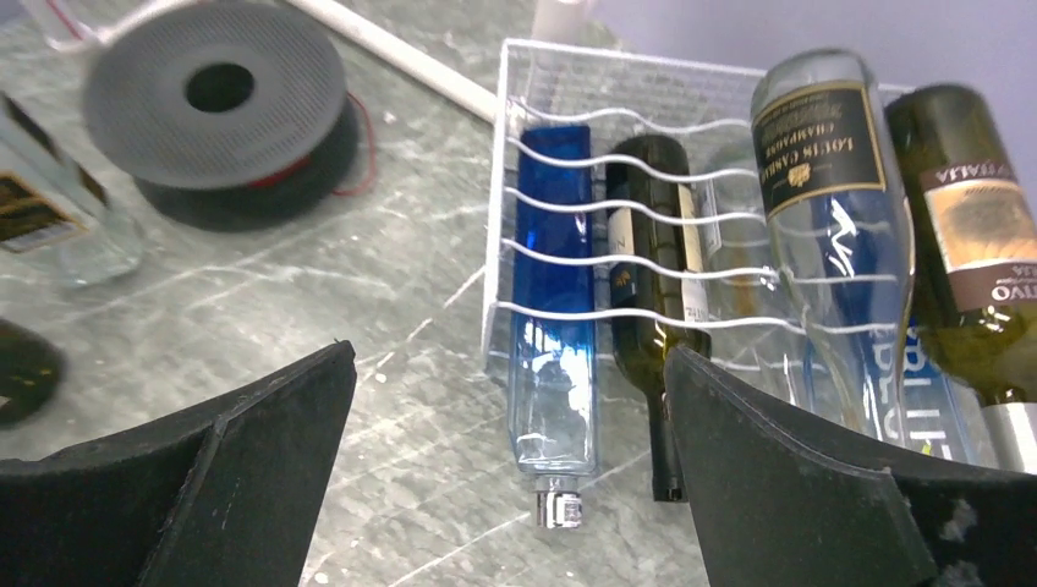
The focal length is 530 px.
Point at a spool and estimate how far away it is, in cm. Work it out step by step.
Location: (221, 116)
Edges: (100, 150), (344, 85)
Apparent size = √((344 - 100)² + (150 - 85)²) = 253 px
Actual size ≈ 18.6 cm
Distance = focal length · actual size / apparent size = 530 · 18.6 / 253 = 39.0 cm
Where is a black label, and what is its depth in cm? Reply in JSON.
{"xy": [815, 143], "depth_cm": 33.7}
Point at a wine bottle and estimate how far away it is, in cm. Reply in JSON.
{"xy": [974, 220], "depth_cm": 32.9}
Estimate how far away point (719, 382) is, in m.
0.11
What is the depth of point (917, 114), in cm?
37.3
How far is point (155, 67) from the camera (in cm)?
42.9
